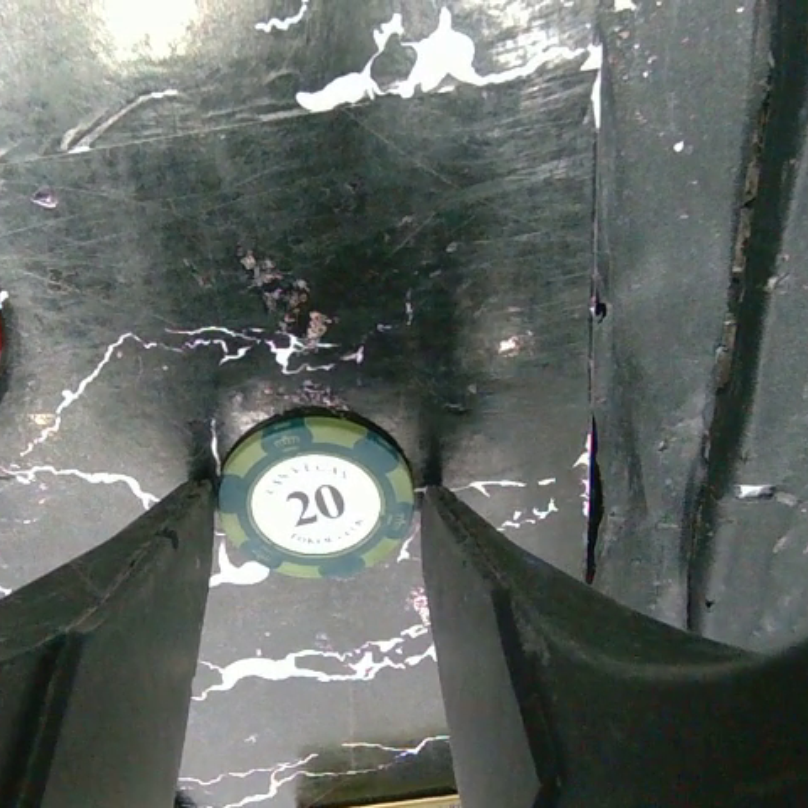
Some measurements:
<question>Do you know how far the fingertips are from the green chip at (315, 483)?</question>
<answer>0.2 inches</answer>
